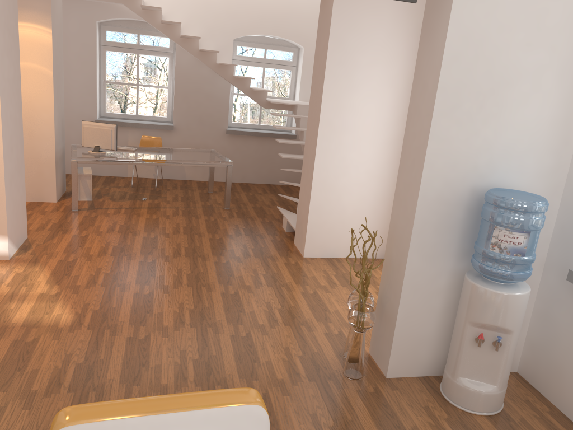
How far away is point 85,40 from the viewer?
831 cm

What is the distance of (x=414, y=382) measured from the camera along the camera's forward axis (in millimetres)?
3648

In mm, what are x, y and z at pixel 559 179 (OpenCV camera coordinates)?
(1925, -251, 3502)

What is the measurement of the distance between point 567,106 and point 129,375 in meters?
3.49

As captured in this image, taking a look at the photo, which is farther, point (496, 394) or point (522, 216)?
point (496, 394)

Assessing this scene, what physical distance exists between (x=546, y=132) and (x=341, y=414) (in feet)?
7.65

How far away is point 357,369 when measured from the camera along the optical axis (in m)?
3.58

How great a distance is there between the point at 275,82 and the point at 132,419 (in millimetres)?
9996

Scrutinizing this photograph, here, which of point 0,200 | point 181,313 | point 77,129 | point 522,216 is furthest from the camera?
point 77,129

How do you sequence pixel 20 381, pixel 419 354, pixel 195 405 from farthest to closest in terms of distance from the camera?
pixel 419 354, pixel 20 381, pixel 195 405

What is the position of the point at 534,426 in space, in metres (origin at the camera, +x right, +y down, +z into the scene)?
(1.65, 1.40, 3.29)

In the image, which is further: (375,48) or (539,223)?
(375,48)

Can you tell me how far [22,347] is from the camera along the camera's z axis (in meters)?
3.58

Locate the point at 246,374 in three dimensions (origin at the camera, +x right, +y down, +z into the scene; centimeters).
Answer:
(-28, 114, 353)

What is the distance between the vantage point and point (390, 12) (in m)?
5.35

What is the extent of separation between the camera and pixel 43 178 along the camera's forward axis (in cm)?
698

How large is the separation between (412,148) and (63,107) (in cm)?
586

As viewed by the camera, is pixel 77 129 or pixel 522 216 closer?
pixel 522 216

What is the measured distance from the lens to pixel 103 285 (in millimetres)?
4688

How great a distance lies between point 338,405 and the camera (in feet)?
10.8

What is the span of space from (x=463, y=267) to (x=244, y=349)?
1749mm

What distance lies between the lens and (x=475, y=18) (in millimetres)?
3031

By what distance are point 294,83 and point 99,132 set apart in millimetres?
4068
